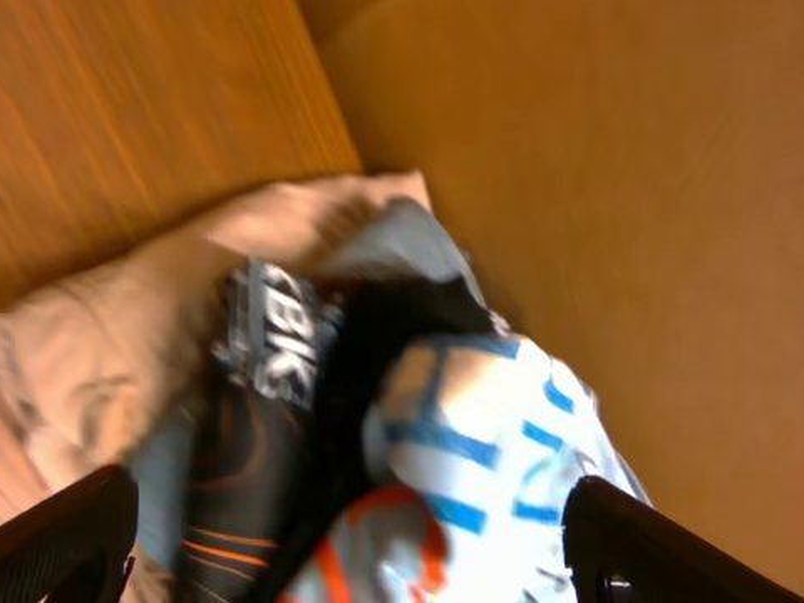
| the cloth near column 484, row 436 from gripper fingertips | 10.0 centimeters |
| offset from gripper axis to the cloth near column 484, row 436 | right: 4.5 centimeters and down: 5.0 centimeters |
